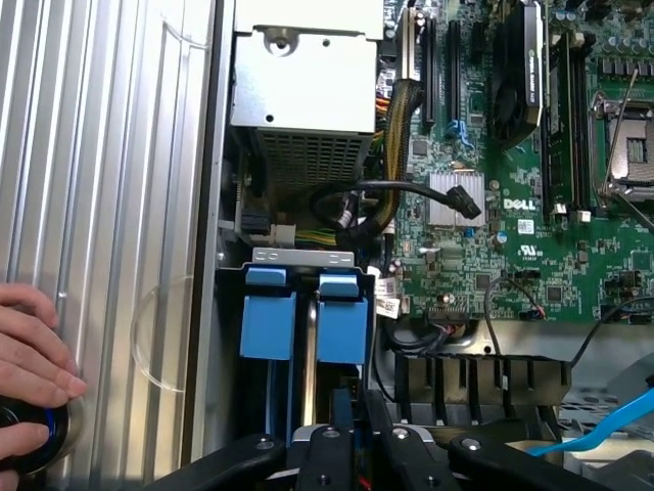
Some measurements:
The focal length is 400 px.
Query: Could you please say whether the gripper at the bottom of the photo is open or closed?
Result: It looks closed, or nearly so
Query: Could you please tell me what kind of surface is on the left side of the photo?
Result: A ribbed, silvery metal-looking surface
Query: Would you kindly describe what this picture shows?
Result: A gripper is positioned over an opened computer with a green circuit board, a metal power supply box and blue plastic parts, while a person's hand holds a dark round object on a ribbed surface to the left.
Query: Which sits in front relative to the camera, the ribbed counter located at x=124, y=152 or the point located at x=343, y=317? Answer in a sentence.
Result: The point located at x=343, y=317 is nearer the lens.
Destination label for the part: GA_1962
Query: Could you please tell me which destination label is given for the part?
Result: GA_1962
